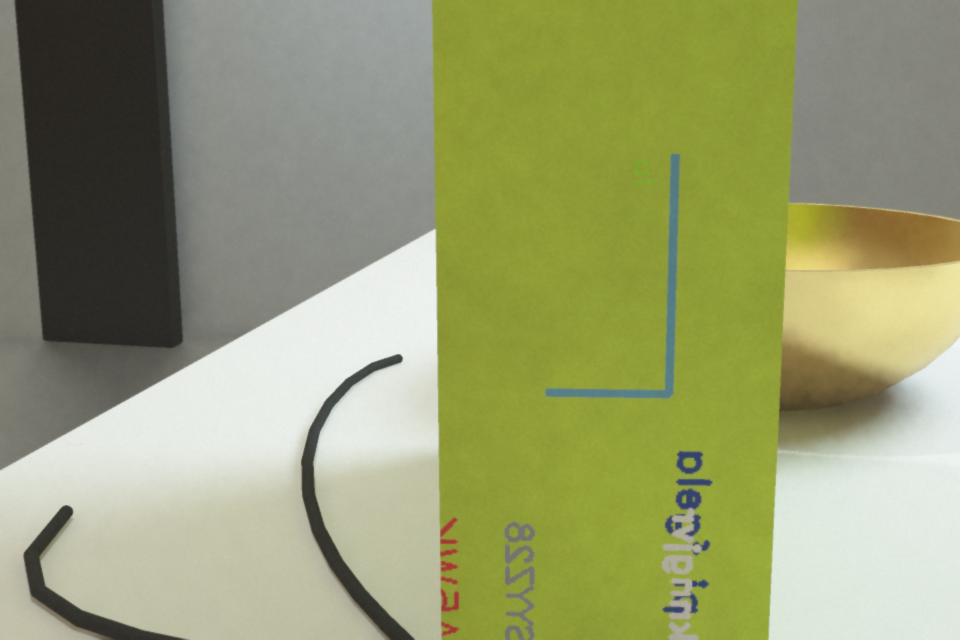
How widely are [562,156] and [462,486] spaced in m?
0.067

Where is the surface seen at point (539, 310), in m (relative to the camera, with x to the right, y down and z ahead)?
(0.011, -0.002, 0.244)

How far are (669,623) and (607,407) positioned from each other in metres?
0.046

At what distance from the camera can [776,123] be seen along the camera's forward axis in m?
0.233

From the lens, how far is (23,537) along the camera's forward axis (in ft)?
1.188

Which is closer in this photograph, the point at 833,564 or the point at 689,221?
the point at 689,221

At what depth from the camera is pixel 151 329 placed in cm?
340.0

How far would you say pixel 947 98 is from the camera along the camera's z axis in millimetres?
3712

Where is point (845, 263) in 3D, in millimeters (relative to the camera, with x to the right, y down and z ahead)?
(158, -24, 561)

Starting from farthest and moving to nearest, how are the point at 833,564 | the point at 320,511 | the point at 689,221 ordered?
the point at 320,511 → the point at 833,564 → the point at 689,221

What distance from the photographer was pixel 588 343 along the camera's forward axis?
0.244 metres

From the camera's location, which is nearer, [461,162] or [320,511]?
[461,162]

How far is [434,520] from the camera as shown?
37.2 centimetres

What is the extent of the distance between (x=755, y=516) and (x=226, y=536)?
168 mm

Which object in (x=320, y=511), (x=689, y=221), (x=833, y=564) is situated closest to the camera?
(x=689, y=221)

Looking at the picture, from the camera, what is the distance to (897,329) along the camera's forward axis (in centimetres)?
43.1

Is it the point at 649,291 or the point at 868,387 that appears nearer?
the point at 649,291

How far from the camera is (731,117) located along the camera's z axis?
233 mm

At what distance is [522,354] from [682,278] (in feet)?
0.109

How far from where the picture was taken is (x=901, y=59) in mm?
3667

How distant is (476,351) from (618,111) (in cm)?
5.2

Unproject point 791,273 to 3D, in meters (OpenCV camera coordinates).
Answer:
(0.100, -0.015, 0.417)
